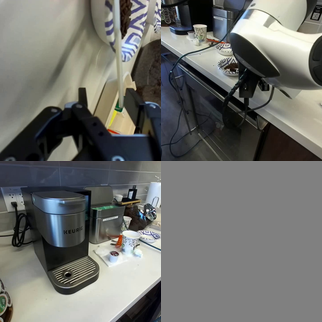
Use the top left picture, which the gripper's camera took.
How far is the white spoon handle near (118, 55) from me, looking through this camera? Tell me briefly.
It's roughly 168 mm from the lens.
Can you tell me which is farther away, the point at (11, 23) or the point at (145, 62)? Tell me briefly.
The point at (145, 62), it's more distant.
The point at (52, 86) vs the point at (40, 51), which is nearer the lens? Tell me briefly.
Should be the point at (40, 51).
